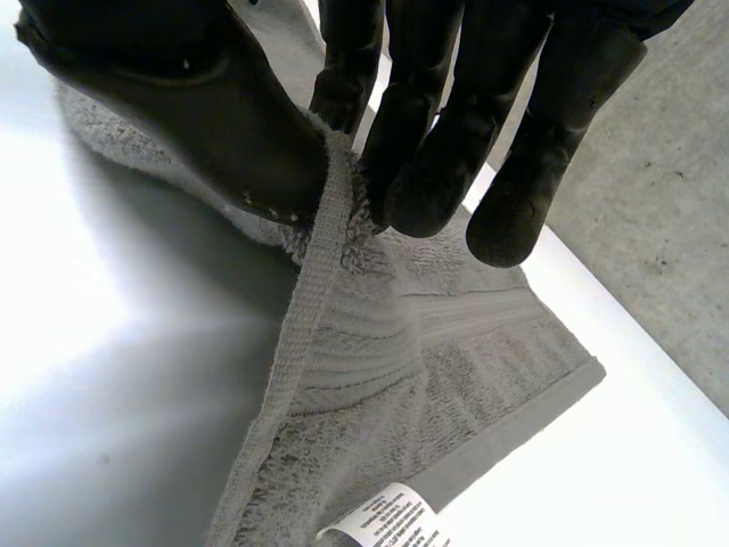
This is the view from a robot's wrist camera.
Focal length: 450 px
Distance, the spot at [103, 292] to the spot at [70, 225]?
(A) 0.9 inches
(B) 1.4 inches
B

In the actual world, the spot at [701, 523] is how far from the spot at [175, 356]?
(A) 29.5 inches
(B) 16.2 inches
(C) 53.6 inches
B

Give the depth of the spot at [701, 523] relative to the camera.
(A) 25.4 inches
(B) 7.3 inches
(C) 13.6 inches
C

Say how far the spot at [650, 186] is from the spot at [96, 508].
(A) 14.0 inches
(B) 3.7 inches
(C) 27.2 inches
(D) 7.2 inches
C

The spot at [96, 508] vs the spot at [650, 186], which is nearer the lens?
(A) the spot at [650, 186]
(B) the spot at [96, 508]
B

Depth of the spot at [103, 292] from the viewer?
(A) 50.7 inches
(B) 25.8 inches
(C) 6.7 inches
(D) 13.1 inches
C

